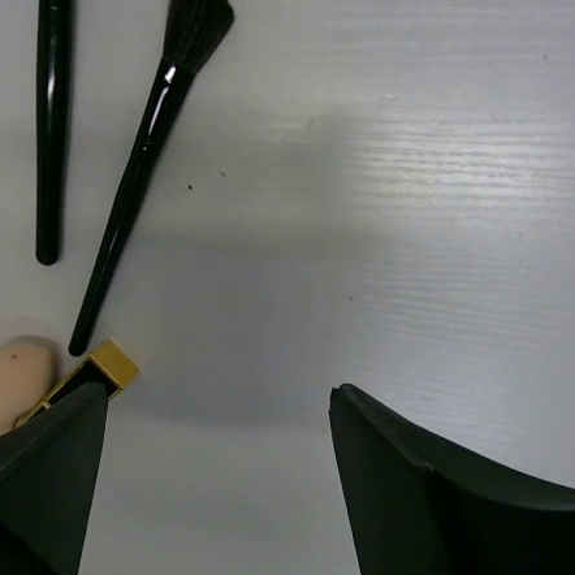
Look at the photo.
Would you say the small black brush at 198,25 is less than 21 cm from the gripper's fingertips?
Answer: yes
